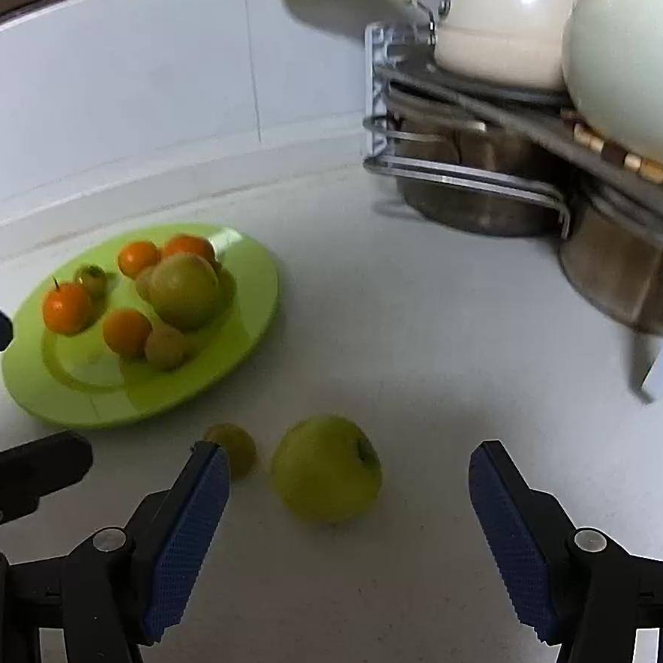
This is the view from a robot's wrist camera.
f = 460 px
> Please work out how wide the green apple is.
About 4.7 cm
> For this image, determine the depth of the lime green plate.
About 31.7 cm
